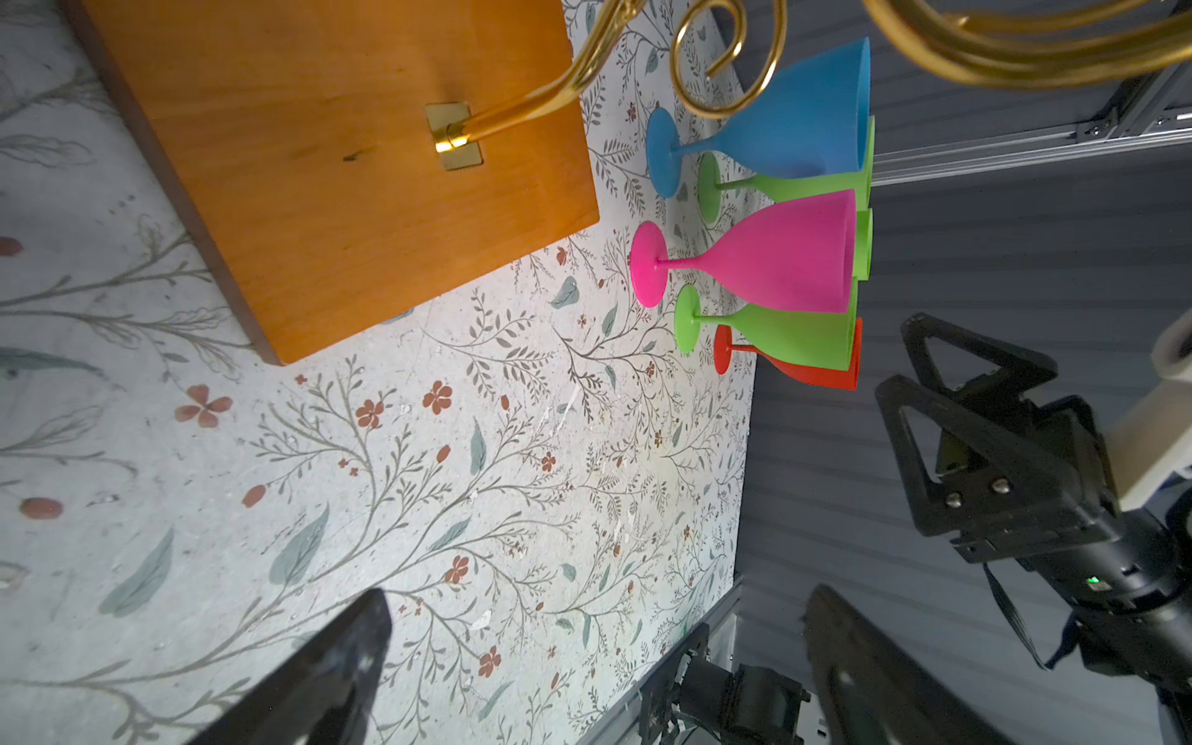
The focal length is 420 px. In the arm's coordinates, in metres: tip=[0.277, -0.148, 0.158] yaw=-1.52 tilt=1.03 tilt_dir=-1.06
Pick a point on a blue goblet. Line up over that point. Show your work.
Blue goblet: at (801, 135)
Spot straight below the gripper: (313, 486)
Error right in the picture ≈ 0.277 m
Error up in the picture ≈ 0.197 m
Picture right, in the arm's axes = (cos(yaw), sin(yaw)) = (cos(-1.52), sin(-1.52)) = (0.051, -0.999)
Picture up, in the arm's axes = (-sin(yaw), cos(yaw)) = (0.999, 0.051)
Move = error right × picture right + error up × picture up = 0.277 × (0.051, -0.999) + 0.197 × (0.999, 0.051) = (0.211, -0.267) m
Goal = tip + move = (0.277, -0.148) + (0.211, -0.267) = (0.488, -0.415) m
Distance to move = √(0.211² + (-0.267)²) = 0.340 m
Lined up before moving (within 0.02 m)? 0.340 ≥ 0.02, so no
